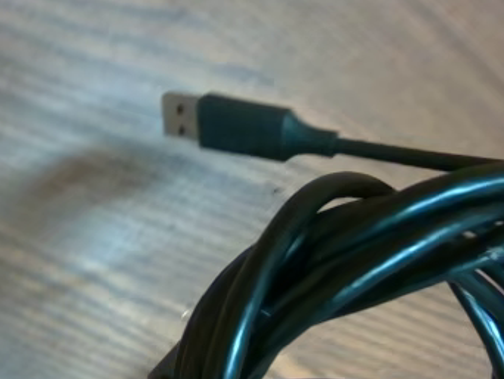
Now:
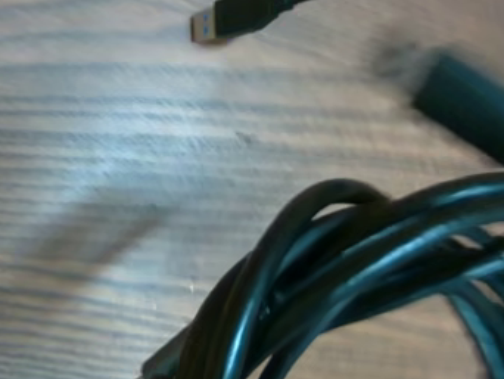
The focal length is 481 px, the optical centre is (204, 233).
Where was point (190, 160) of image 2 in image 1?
[218, 193]
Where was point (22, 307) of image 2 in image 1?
[20, 288]
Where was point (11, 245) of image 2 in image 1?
[28, 225]
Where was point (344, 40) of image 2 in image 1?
[382, 125]
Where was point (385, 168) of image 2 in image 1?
hidden
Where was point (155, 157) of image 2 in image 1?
[187, 181]
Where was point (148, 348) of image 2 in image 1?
[126, 361]
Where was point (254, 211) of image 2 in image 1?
hidden
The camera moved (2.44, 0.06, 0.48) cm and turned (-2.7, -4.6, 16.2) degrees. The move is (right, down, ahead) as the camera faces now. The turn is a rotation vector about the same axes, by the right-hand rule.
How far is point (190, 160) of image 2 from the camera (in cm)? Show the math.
Match in image 1: (218, 193)
Lens distortion: small
Corrected for the turn = (218, 193) rotated by (2.7, 4.6, -16.2) degrees = (241, 162)
Disparity in x = 241 - 190 = 51 px
Pixels from centre = 241 - 204 = 37 px
Depth = (focal length · move right - pixels from centre · move ahead) / disparity = (481 · 2.44 - 37 · 0.48) / 51 = (1173.64 - 17.76) / 51 = 1155.88 / 51 = 22.7 cm
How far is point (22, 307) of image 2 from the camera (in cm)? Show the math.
Match in image 1: (20, 288)
Lens distortion: small
Corrected for the turn = (20, 288) rotated by (2.7, 4.6, -16.2) degrees = (82, 307)
Disparity in x = 82 - 22 = 60 px
Pixels from centre = 82 - 204 = -122 px
Depth = (focal length · move right - pixels from centre · move ahead) / disparity = (481 · 2.44 - (-122) · 0.48) / 60 = (1173.64 - (-58.56)) / 60 = 1232.2 / 60 = 20.5 cm
